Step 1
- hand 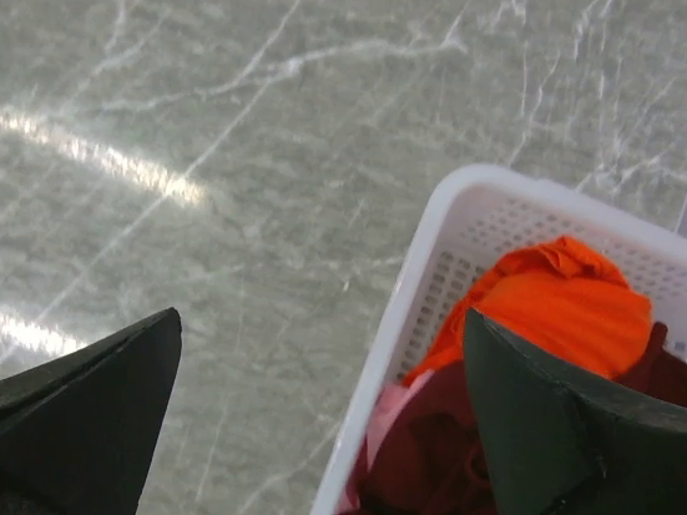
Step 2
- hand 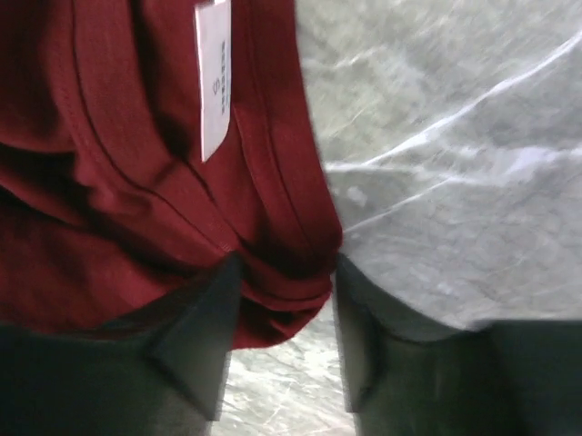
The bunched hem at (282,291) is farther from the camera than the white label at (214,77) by 2 inches.
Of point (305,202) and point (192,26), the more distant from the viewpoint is point (305,202).
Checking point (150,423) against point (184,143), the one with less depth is point (150,423).
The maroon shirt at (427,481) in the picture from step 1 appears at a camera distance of 12 inches.
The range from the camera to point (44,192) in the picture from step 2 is 5 inches.
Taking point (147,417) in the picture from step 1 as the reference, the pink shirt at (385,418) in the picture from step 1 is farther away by 8 inches.
